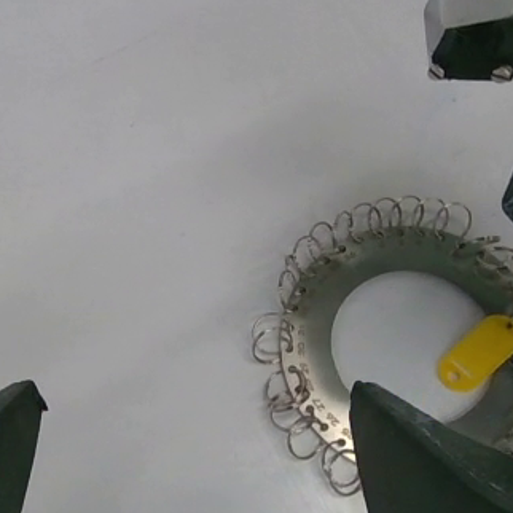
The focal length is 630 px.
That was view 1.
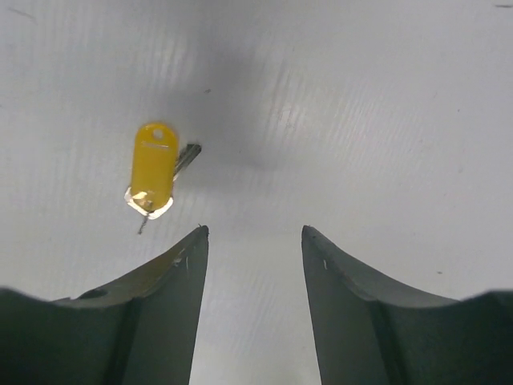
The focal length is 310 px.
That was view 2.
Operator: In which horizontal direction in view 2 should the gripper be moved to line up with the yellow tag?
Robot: left
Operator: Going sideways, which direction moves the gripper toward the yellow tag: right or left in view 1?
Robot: right
